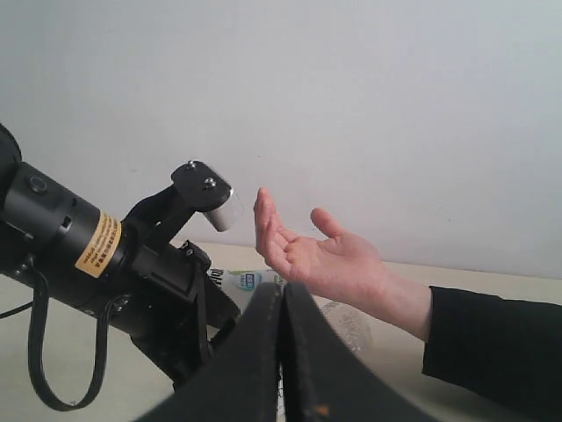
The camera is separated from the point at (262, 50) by 64 centimetres.
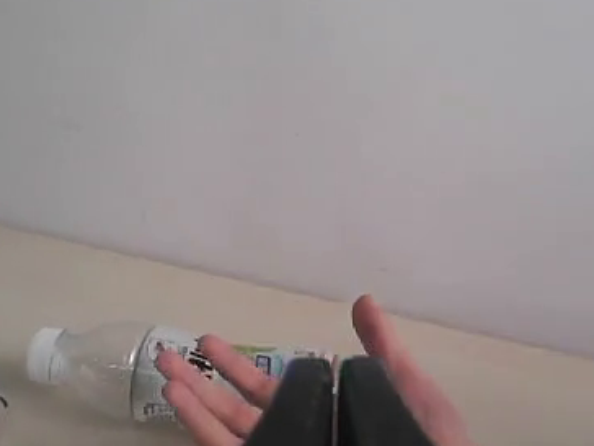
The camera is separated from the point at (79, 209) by 83 centimetres.
